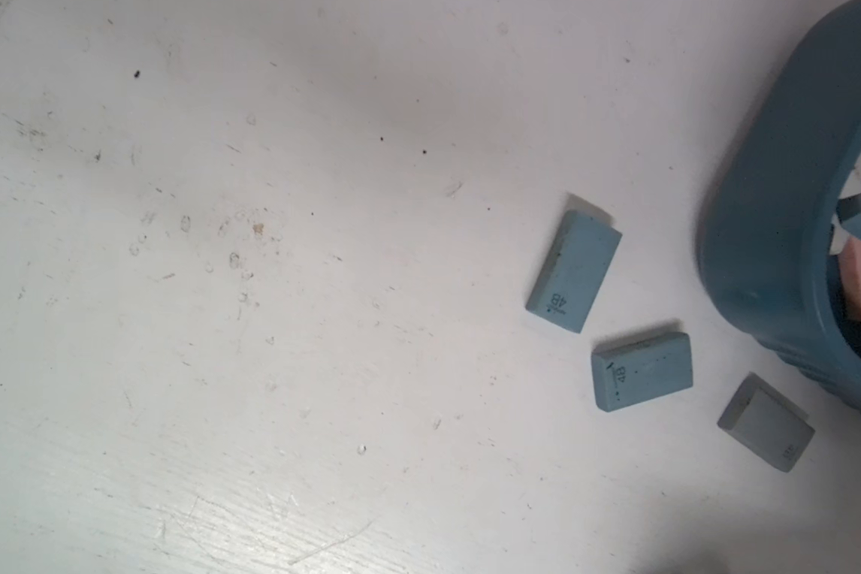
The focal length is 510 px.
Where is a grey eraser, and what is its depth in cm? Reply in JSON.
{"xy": [762, 422], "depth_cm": 24.7}
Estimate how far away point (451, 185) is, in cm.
21.1
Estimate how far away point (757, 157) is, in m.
0.21
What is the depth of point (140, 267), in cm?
19.5
